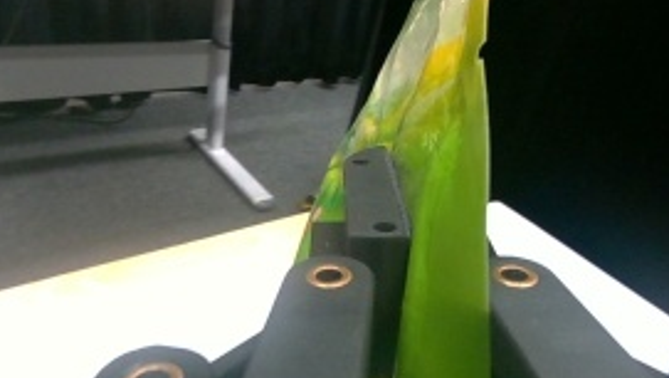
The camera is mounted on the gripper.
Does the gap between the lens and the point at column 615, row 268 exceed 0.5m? yes
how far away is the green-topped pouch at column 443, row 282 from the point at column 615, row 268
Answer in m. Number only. 1.10
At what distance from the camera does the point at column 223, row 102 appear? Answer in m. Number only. 1.83
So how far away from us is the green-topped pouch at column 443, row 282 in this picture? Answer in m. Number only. 0.07
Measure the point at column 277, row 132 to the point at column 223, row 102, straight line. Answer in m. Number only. 0.38
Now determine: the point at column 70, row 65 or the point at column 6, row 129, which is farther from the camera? point at column 6, row 129
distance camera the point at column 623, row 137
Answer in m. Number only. 1.01
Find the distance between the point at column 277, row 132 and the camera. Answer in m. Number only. 2.18
